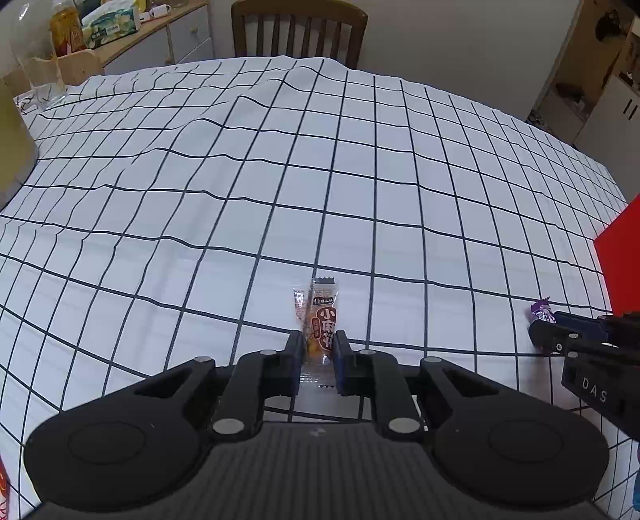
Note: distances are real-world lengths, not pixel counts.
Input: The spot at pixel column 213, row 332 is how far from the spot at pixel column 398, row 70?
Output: Just about 108.2 centimeters.
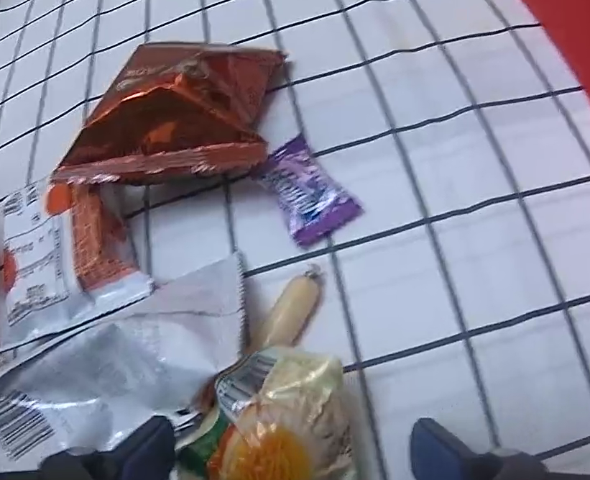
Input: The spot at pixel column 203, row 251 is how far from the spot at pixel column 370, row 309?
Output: Just about 7.4 centimeters.
